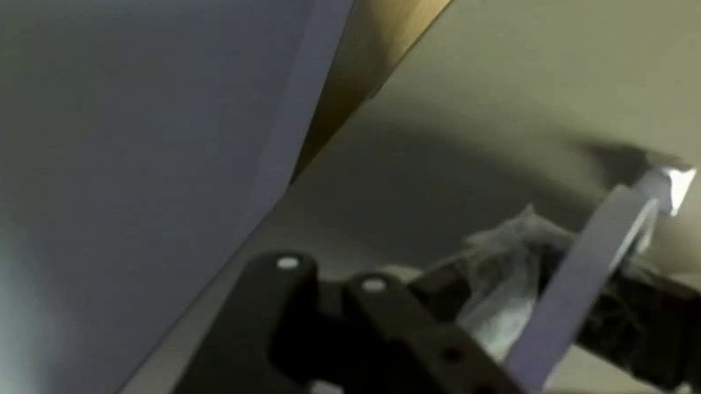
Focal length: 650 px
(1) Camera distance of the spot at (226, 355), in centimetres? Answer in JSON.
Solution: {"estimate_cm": 10.3}
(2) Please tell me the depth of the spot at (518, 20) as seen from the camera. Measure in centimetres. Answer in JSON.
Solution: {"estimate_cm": 24.7}
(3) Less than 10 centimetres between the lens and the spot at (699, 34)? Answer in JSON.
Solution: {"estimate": false}
